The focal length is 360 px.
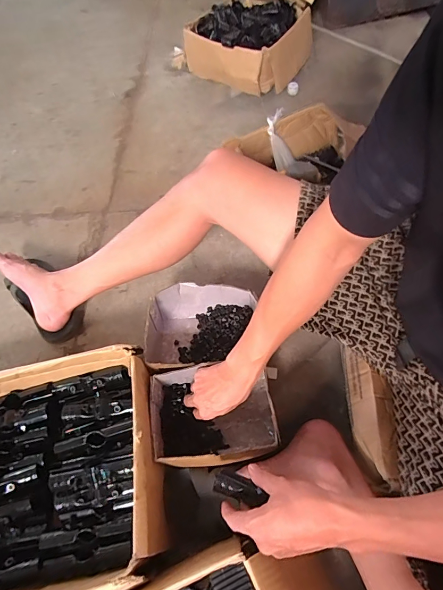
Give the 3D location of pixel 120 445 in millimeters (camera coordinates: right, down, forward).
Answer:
(-158, 237, 574)

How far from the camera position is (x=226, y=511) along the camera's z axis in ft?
1.444

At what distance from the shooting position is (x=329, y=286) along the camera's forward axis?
1.462ft

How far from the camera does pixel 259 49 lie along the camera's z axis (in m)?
1.028

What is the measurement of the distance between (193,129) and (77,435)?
2.923 ft

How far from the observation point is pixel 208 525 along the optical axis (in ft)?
1.763

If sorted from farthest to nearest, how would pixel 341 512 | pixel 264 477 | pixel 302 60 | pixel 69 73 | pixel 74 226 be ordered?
pixel 69 73, pixel 302 60, pixel 74 226, pixel 264 477, pixel 341 512

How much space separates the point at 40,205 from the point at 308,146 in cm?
71.8

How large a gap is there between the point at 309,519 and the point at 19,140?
1.215 m

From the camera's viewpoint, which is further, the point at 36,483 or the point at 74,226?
the point at 74,226

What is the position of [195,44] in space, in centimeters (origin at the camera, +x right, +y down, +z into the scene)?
(-7.9, -78.5, 111.5)

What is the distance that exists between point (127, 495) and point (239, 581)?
0.195 meters

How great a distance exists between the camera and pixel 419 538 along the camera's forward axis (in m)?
0.330

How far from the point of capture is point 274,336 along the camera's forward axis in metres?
0.493

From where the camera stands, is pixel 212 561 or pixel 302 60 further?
pixel 302 60

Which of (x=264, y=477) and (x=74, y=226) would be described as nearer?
(x=264, y=477)

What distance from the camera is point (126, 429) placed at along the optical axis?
0.571m

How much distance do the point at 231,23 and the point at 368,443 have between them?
3.963 ft

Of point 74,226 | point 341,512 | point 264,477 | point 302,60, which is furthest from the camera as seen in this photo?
point 302,60

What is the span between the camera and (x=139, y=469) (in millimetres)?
501

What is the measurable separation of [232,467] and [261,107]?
1028mm

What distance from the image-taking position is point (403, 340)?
0.421 metres

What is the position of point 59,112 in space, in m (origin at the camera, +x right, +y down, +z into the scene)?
(-0.518, -0.584, 1.148)
